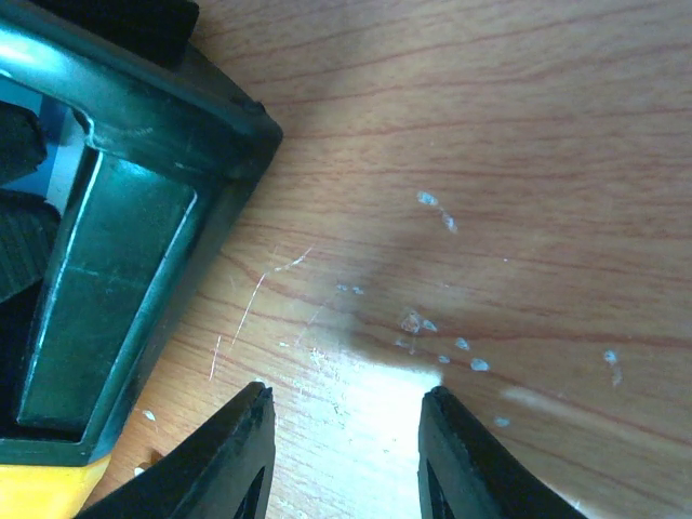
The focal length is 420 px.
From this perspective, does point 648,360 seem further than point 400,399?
No

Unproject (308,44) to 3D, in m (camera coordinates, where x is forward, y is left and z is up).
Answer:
(0.094, 0.008, 0.048)

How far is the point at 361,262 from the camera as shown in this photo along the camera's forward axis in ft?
0.324

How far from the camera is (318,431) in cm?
11.8

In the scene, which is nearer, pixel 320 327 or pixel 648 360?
pixel 648 360

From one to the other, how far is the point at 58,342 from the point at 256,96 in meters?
0.072

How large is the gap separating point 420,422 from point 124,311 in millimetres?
69

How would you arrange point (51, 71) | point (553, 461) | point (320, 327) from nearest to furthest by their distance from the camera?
point (51, 71), point (553, 461), point (320, 327)

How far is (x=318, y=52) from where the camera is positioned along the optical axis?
0.093 meters

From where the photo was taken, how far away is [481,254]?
8.4 centimetres

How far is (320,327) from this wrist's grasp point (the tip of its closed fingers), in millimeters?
22

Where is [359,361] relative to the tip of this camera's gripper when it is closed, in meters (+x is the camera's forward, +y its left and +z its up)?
(0.009, -0.002, 0.007)

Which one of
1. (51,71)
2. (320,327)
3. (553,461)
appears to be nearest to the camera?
(51,71)

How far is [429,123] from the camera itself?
84 millimetres

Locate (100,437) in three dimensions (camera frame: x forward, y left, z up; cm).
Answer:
(10.9, 6.4, -4.7)

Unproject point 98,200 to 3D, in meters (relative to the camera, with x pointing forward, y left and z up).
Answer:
(0.074, 0.044, 0.010)

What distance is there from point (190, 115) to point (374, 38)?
0.137 feet

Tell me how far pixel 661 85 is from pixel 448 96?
0.034m

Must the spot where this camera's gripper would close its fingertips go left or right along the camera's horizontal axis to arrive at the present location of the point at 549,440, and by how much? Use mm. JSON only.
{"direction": "right", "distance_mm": 40}

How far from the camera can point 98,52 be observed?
0.203ft

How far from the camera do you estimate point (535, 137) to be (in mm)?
74

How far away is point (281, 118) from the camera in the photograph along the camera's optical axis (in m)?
0.102

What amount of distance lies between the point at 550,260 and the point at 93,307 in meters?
0.091

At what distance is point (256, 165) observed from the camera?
7.8 cm

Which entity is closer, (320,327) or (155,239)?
(155,239)

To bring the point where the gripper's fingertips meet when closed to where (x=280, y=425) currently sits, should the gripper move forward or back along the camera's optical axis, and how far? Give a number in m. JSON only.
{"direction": "forward", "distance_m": 0.030}

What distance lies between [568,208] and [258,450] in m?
0.071
